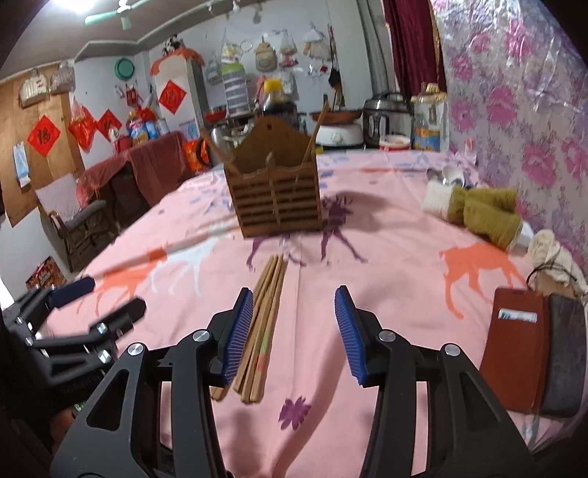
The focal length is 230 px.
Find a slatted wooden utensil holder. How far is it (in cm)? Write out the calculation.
Location: (272, 176)
Edges: (226, 180), (316, 170)
Span in pixels = √((316 − 226)² + (180 − 170)²) = 91 px
Real span ≈ 14.2 cm
Depth = focal length × real span ÷ span in pixels = 230 × 14.2 ÷ 91 = 35.9 cm
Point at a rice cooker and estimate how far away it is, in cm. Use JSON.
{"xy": [388, 113], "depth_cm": 81.7}
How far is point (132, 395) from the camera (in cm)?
4.2
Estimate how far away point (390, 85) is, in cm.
180.3
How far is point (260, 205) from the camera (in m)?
0.37
